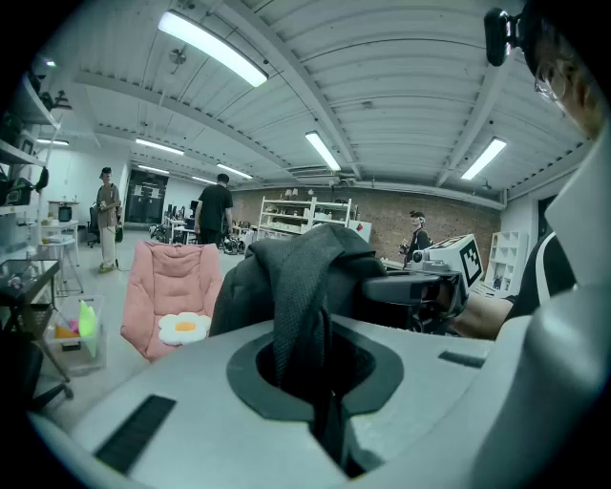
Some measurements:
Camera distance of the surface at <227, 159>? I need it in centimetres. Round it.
385 cm.

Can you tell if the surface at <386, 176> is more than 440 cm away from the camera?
No.

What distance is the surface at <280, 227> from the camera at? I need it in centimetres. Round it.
448 cm.

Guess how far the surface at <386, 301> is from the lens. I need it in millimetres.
144 mm.

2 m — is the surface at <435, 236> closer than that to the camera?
No.

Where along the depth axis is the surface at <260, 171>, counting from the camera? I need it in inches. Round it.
181 in.

